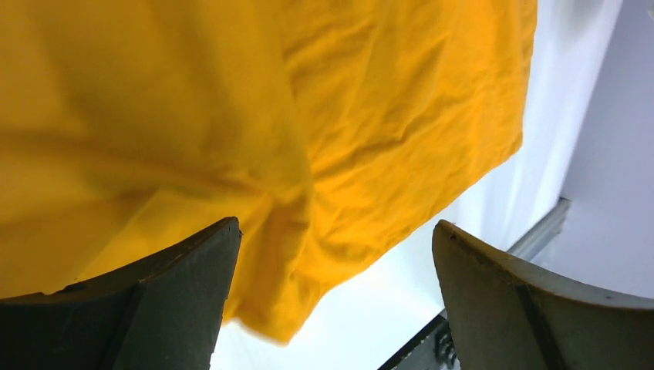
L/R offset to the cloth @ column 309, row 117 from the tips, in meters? 0.013 m left.
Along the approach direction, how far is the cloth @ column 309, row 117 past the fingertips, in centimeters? ~6.5 cm.
